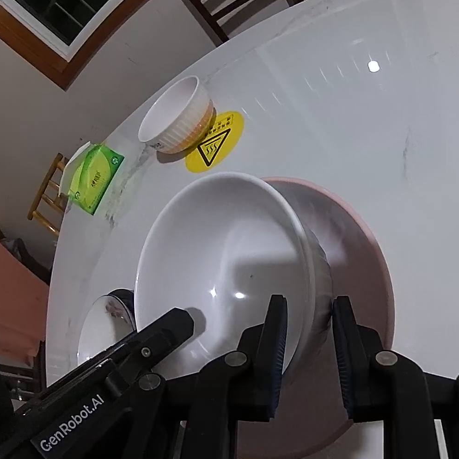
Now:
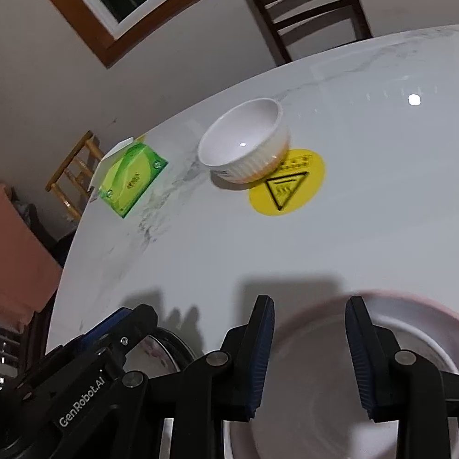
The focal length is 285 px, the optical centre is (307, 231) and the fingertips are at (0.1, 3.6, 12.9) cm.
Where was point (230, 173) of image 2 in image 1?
[163, 143]
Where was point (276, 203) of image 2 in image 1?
[205, 161]
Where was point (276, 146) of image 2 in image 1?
[199, 113]
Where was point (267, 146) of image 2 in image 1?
[189, 114]
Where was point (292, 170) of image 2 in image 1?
[218, 131]
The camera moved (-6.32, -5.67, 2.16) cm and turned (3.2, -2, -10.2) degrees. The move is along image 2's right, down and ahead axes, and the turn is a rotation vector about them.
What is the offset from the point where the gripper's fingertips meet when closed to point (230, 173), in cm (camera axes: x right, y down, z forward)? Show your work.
Same point in image 1: (163, 143)
Lens distortion: too large to triangulate
Estimated depth: about 30.5 cm
Right of the camera: about -8.5 cm
Down from the camera: about -6.6 cm
From the fingertips = (right, down, depth) - fingertips = (-8.5, -6.6, 30.5) - (0.1, 3.6, 12.9) = (-8.6, -10.2, 17.6) cm
Is that point where the fingertips would close? no
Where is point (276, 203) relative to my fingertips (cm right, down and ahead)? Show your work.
Same point in image 1: (205, 161)
Lens distortion: too large to triangulate
Estimated depth: about 31.9 cm
Right of the camera = (x - centre x) * depth / focal length = (276 - 307) * 31.9 / 285 = -3.5 cm
Down from the camera = (y - centre y) * depth / focal length = (203 - 231) * 31.9 / 285 = -3.1 cm
From the fingertips = (right, down, depth) - fingertips = (-3.5, -3.1, 31.9) - (0.1, 3.6, 12.9) = (-3.6, -6.7, 19.0) cm
Is that point where the fingertips would close? no
